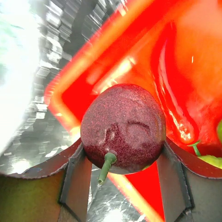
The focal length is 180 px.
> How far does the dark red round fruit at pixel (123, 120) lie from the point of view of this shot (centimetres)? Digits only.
10.1
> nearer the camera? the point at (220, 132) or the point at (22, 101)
point at (220, 132)
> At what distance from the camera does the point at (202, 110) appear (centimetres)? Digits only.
24.4
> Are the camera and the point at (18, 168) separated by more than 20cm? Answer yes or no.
yes
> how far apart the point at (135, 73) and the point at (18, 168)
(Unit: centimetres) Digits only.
28.0
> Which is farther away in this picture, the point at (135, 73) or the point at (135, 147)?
point at (135, 73)
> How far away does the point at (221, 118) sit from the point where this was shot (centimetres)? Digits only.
23.8
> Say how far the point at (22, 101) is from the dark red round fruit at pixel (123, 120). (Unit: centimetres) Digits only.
28.5
